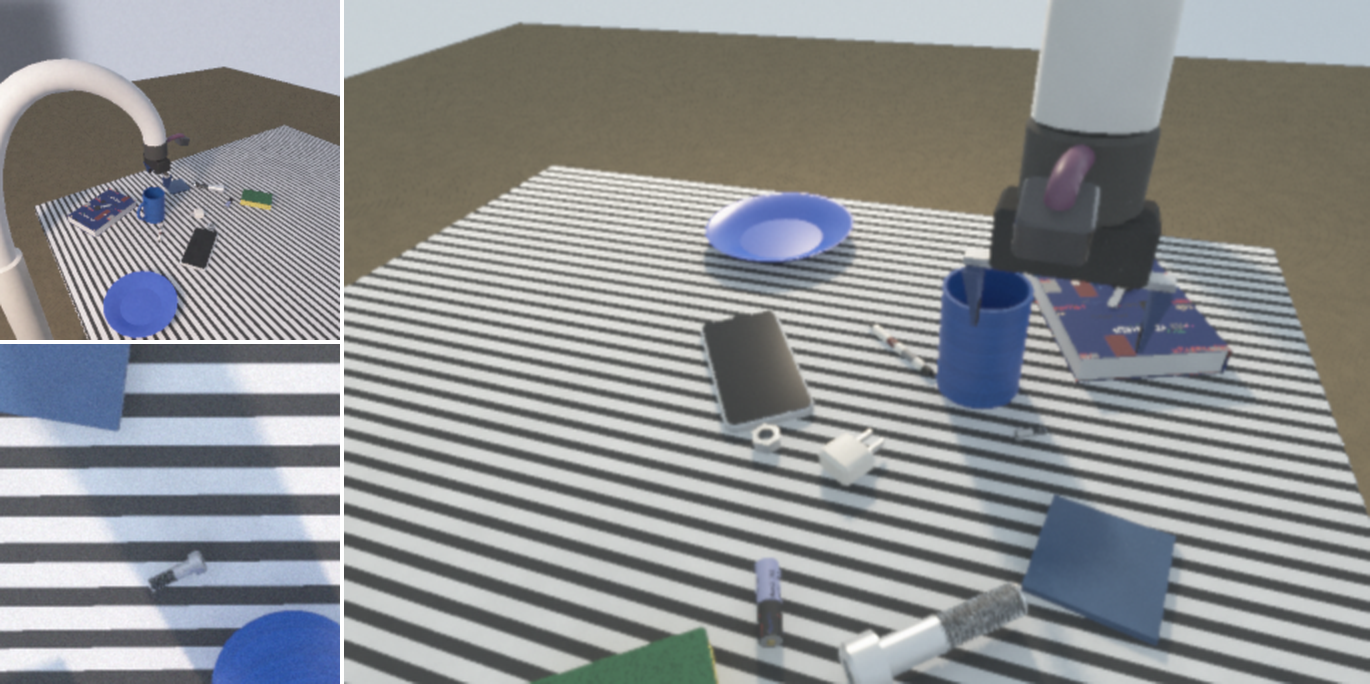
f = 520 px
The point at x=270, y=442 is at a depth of 0.20m.
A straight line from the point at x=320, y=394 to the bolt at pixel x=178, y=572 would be 0.09m long.
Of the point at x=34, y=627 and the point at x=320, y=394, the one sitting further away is the point at x=34, y=627.
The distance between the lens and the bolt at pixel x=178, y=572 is 0.20m.
